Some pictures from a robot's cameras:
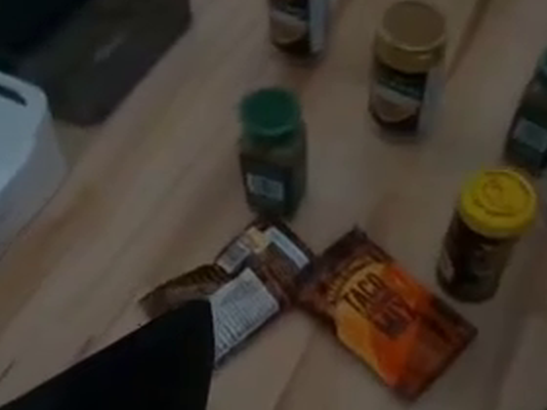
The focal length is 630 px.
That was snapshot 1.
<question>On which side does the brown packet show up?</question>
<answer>Right.</answer>
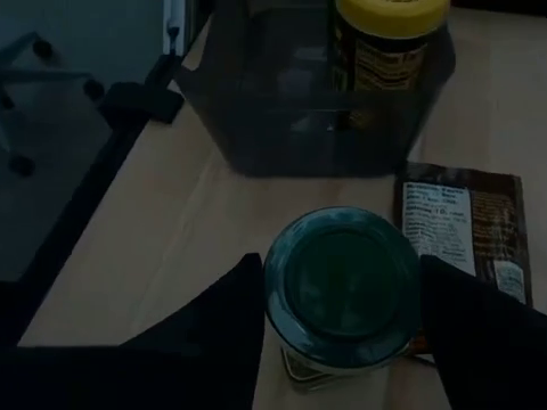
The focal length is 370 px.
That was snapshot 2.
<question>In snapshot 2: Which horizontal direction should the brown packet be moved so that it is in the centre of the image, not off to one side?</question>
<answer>Left.</answer>
